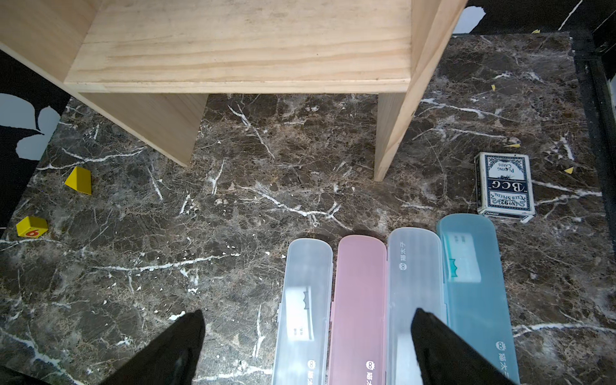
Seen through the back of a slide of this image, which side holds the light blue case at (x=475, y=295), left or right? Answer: left
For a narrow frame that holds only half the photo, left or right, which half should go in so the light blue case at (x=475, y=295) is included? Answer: right
